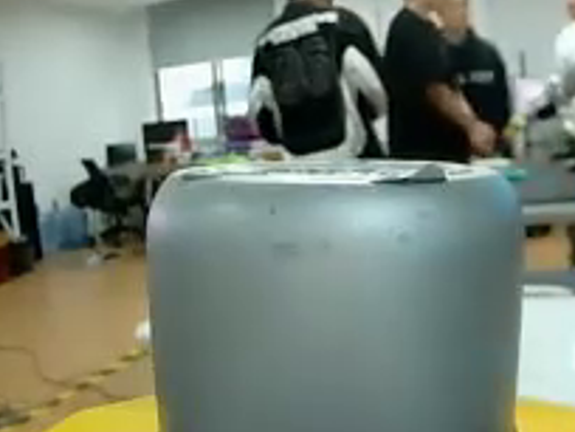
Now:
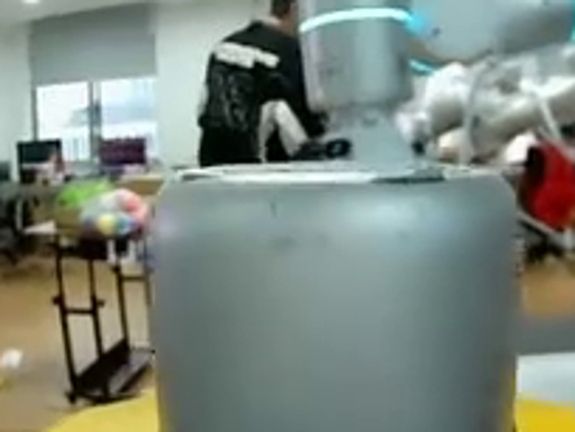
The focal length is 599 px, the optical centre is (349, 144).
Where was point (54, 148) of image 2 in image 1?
[180, 127]
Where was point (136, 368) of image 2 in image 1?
hidden
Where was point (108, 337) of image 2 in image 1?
hidden
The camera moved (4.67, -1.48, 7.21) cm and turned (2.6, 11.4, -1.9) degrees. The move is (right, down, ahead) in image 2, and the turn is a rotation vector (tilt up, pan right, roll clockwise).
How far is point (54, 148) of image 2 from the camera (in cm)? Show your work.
Same point in image 1: (180, 127)
Lens distortion: too large to triangulate
Depth by eye ≈ 497.8 cm
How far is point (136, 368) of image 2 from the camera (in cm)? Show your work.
Same point in image 1: hidden, so can't triangulate
Depth by eye ≈ 248.6 cm
